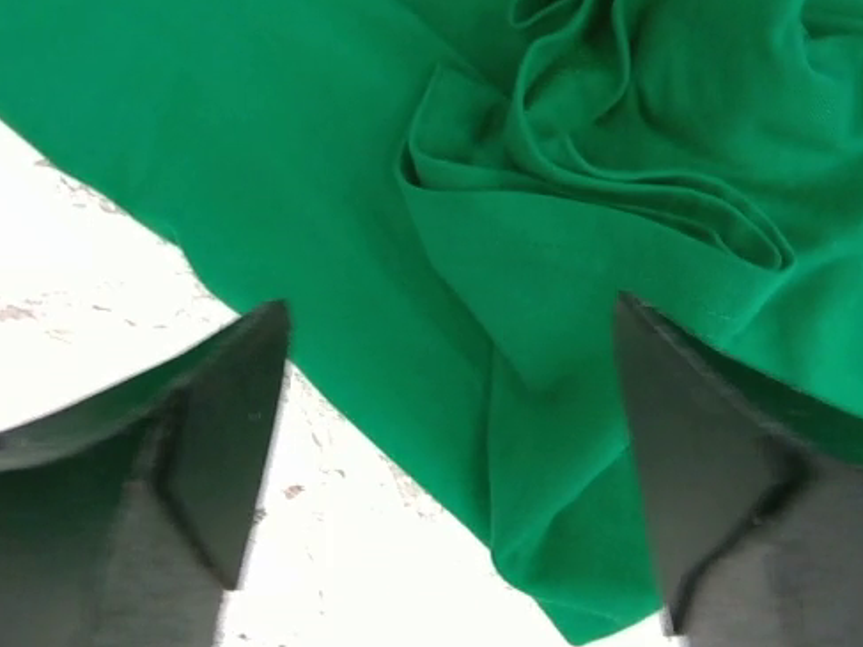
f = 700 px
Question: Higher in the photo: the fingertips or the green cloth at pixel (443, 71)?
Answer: The green cloth at pixel (443, 71)

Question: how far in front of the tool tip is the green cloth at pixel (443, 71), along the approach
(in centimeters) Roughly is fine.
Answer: Roughly 9 centimeters

